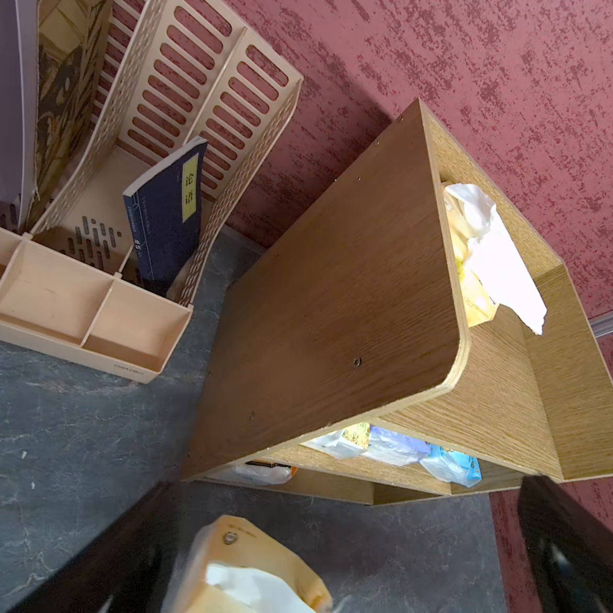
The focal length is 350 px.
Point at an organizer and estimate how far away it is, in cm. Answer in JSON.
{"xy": [347, 342], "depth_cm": 26.9}
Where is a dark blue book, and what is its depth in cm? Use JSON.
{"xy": [162, 196], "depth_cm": 39.9}
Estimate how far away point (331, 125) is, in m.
0.51
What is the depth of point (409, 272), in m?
0.24
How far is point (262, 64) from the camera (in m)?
0.45
